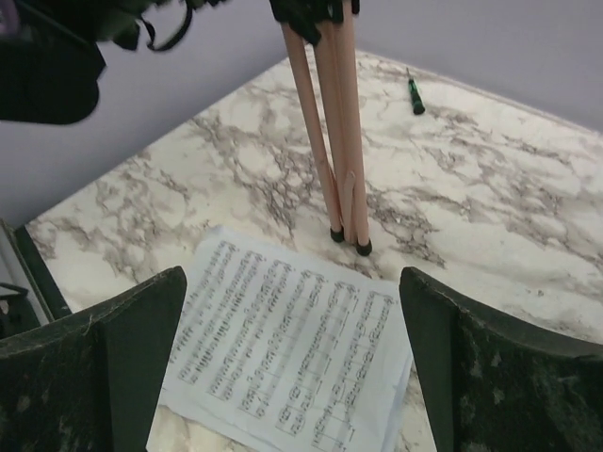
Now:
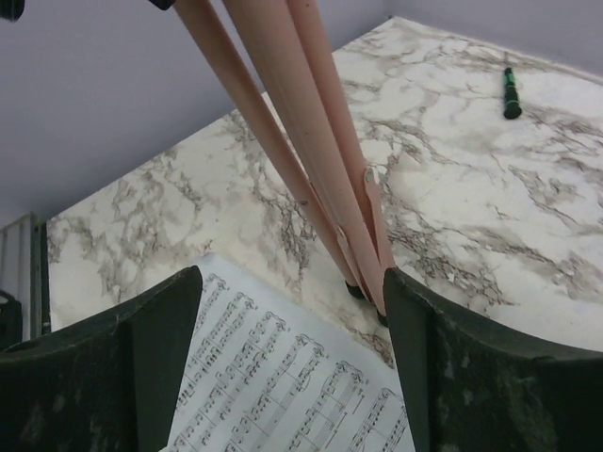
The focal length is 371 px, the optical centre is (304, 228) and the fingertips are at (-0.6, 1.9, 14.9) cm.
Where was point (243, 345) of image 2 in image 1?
[261, 286]
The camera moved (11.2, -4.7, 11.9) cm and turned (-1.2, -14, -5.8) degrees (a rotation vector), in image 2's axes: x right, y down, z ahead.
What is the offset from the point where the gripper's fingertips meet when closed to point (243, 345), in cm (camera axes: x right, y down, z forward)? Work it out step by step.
Match in image 1: (261, 286)
Lens distortion: small
Corrected for the turn = (261, 286) rotated by (1.2, 14, 5.8) degrees = (347, 278)
Parallax in x = 347 - 243 = 104 px
Pixels from centre = 347 - 304 = 43 px
Depth = (focal length * move right - pixels from centre * move ahead) / parallax = (371 * 11.2 - 43 * 11.9) / 104 = (4155.2 - 511.7) / 104 = 3643.5 / 104 = 35.0 cm
Right of the camera = (x - centre x) * depth / focal length = (243 - 304) * 35.0 / 371 = -5.8 cm
Down from the camera = (y - centre y) * depth / focal length = (345 - 228) * 35.0 / 371 = 11.0 cm
From the fingertips = (right, down, depth) - fingertips = (-5.8, 11.0, 35.0) - (-0.6, 1.9, 14.9) = (-5.2, 9.1, 20.1) cm
Between the fingers? no
